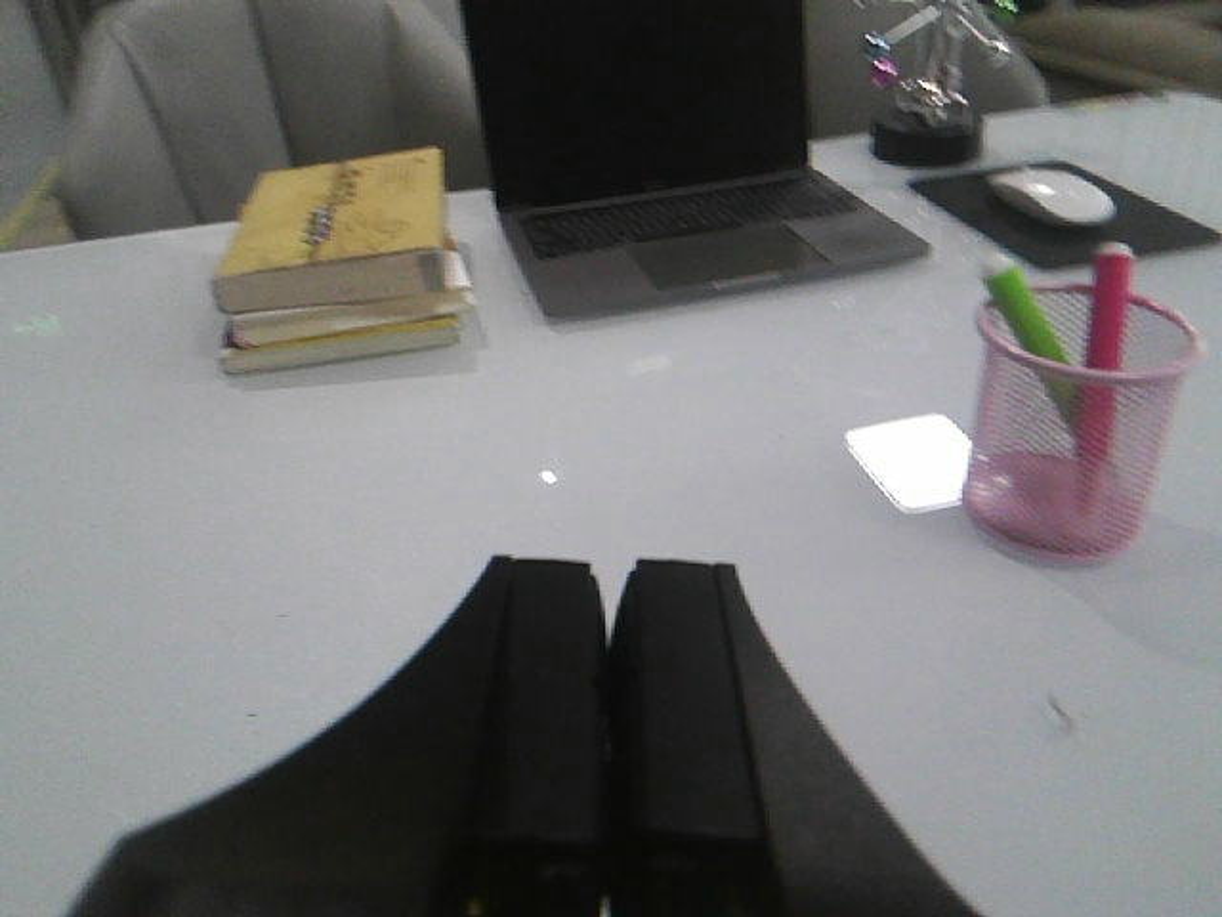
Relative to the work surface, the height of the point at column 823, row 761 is twenty-three centimetres.
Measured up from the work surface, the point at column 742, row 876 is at twenty-three centimetres.
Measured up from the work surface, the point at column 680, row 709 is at twenty-three centimetres.
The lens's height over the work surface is thirty centimetres.
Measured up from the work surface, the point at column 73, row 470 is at zero centimetres.
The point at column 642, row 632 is twenty-three centimetres above the work surface.
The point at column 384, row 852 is twenty-four centimetres above the work surface.
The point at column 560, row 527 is zero centimetres above the work surface.
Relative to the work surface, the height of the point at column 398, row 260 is seven centimetres.
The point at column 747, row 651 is twenty-three centimetres above the work surface.
